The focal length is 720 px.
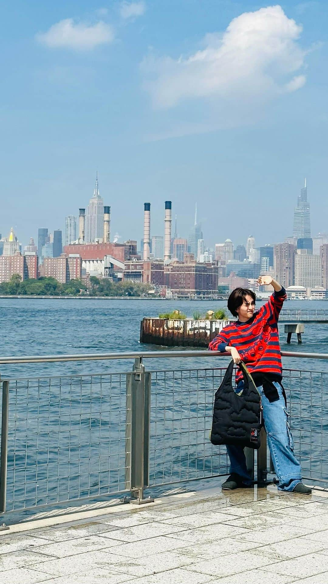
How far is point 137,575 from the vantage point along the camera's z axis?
3.84 meters

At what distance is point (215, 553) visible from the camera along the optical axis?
4238 millimetres

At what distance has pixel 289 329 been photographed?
55.4m

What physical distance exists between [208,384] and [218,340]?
16.7 meters

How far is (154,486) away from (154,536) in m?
1.11

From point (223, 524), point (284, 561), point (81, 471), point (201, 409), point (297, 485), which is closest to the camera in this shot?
point (284, 561)

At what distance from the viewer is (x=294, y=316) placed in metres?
76.4

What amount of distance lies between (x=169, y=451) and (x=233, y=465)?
6.81 meters

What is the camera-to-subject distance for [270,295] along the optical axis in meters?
5.78

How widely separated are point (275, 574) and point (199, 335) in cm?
4215

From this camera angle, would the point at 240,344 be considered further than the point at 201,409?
No

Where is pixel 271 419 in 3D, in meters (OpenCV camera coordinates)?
(0.89, 1.05, 5.93)

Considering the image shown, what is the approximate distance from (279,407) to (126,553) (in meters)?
2.12

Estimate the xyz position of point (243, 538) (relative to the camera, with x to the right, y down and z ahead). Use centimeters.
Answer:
(50, 156, 456)

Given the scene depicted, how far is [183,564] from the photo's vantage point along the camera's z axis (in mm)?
4043

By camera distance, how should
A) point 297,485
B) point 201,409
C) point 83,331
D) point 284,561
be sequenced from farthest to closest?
1. point 83,331
2. point 201,409
3. point 297,485
4. point 284,561

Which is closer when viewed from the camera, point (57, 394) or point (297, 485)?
point (297, 485)

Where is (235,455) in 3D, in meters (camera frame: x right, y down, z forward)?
(0.59, 1.36, 6.01)

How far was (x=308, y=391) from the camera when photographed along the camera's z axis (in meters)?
6.54

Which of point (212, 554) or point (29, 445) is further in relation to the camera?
point (29, 445)

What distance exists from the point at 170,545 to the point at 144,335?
4618cm

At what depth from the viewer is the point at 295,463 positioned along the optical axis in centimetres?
595

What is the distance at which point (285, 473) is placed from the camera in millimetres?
5930
